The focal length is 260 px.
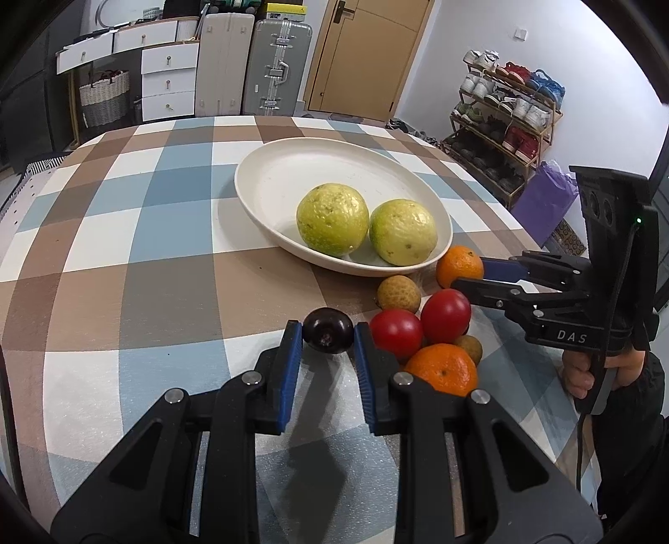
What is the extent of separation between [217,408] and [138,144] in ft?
1.13

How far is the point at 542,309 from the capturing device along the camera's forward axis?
0.11 meters

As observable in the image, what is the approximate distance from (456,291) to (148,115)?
5.562ft

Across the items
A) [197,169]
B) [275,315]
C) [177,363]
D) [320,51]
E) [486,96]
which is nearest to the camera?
[177,363]

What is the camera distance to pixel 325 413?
0.12 metres

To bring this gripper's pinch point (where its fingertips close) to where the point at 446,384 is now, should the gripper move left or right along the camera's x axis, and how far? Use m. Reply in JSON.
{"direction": "right", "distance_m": 0.057}

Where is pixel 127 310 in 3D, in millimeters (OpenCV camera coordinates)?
(-121, 28, 119)

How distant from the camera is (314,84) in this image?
172.3 centimetres

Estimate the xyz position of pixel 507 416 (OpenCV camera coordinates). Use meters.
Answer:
(0.055, 0.047, 0.054)

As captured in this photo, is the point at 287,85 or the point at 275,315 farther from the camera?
the point at 287,85

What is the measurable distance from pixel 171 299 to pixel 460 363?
0.540 feet

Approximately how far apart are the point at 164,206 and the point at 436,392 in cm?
22.6

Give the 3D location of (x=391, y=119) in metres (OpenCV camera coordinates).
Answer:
(0.604, -1.360, 2.120)

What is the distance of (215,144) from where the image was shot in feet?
0.89

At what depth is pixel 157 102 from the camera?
101.9cm

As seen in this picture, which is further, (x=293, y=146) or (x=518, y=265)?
(x=293, y=146)

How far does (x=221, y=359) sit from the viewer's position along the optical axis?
12.1 centimetres

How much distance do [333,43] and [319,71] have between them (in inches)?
10.97

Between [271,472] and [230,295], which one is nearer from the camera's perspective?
[271,472]

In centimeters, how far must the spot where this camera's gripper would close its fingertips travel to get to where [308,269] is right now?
5.7

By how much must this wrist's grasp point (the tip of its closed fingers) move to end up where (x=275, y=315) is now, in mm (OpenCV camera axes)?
(-31, -4, 17)

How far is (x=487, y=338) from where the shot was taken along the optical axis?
17.1 centimetres

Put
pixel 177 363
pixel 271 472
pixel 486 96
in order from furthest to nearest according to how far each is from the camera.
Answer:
pixel 486 96 > pixel 177 363 > pixel 271 472

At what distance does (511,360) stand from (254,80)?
1.62 m

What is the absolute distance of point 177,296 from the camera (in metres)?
0.14

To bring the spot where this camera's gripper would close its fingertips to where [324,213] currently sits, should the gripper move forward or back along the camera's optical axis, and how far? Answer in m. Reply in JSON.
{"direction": "forward", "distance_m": 0.021}

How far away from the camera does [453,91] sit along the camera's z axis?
5.022 feet
